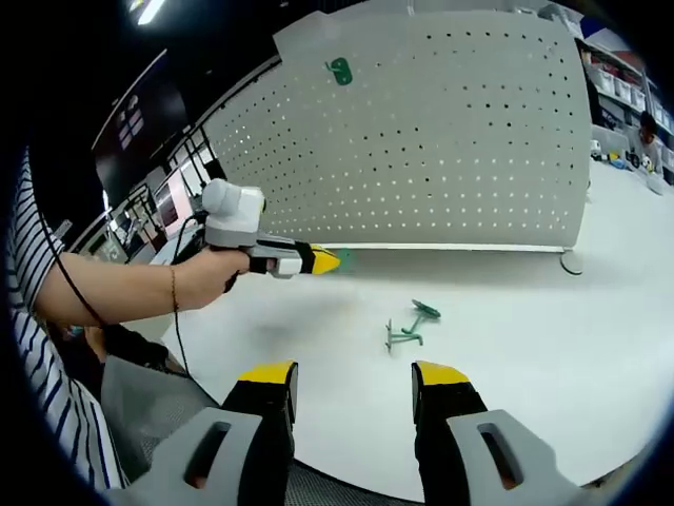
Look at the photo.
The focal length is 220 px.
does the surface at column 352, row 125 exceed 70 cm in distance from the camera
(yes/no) No.
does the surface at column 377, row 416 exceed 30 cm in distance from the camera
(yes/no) No.
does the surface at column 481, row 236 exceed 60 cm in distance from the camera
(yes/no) No.
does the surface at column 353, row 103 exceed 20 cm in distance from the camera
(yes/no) Yes.
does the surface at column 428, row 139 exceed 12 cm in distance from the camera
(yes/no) Yes.
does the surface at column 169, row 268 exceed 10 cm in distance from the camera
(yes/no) Yes.
